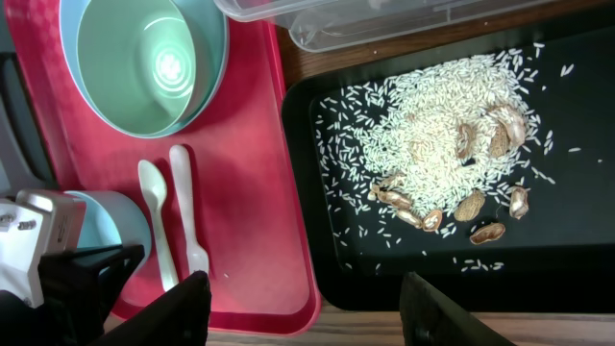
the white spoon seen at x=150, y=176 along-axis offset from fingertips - 0.217 m
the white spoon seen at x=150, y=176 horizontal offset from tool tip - left 0.161 m
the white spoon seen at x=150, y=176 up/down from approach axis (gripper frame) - down 0.066 m
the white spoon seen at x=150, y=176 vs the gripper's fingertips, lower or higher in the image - higher
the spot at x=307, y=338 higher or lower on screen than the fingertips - lower
